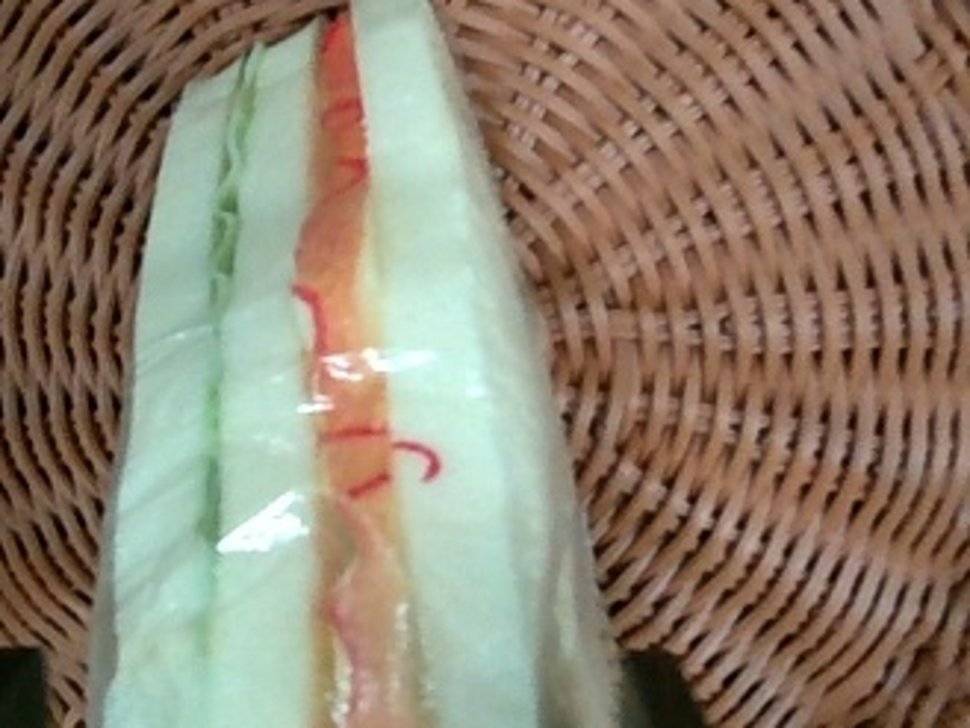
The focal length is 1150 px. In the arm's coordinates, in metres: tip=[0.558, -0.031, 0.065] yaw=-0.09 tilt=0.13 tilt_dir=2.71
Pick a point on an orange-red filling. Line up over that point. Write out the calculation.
Orange-red filling: pixel (361, 564)
Spot straight below the gripper: (341, 681)
Offset right in the picture ≈ 0.010 m
Offset up in the picture ≈ 0.032 m
Picture right, in the arm's axes = (cos(yaw), sin(yaw)) = (cos(-0.09), sin(-0.09)) = (0.996, -0.090)
Picture up, in the arm's axes = (-sin(yaw), cos(yaw)) = (0.090, 0.996)
Move = offset right × picture right + offset up × picture up = 0.010 × (0.996, -0.090) + 0.032 × (0.090, 0.996) = (0.013, 0.031) m
New position = tip + move = (0.558, -0.031) + (0.013, 0.031) = (0.571, 0.000) m
Distance to move = √(0.013² + 0.031²) = 0.034 m
Lined up before moving (within 0.02 m)? 0.034 ≥ 0.02, so no
